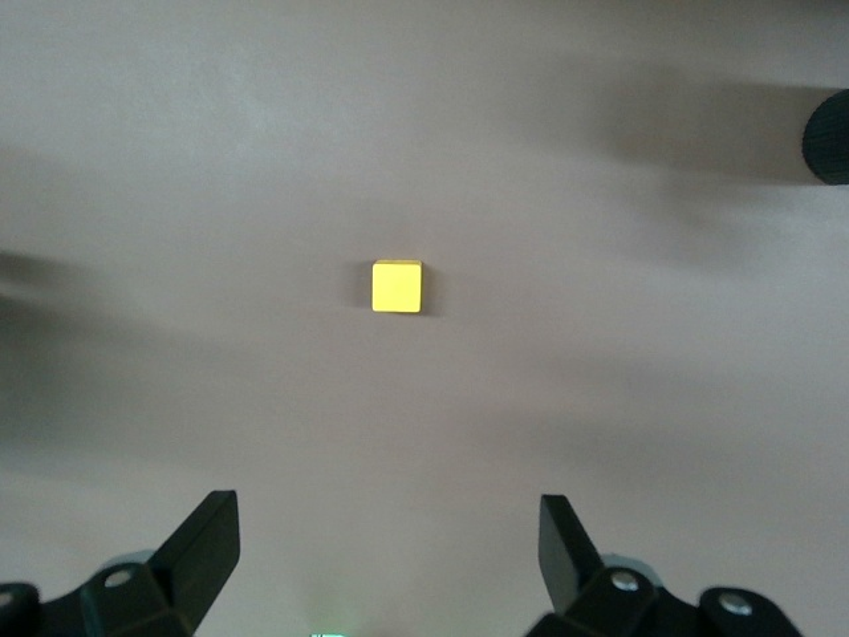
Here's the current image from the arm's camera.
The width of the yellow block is 4.9 centimeters.
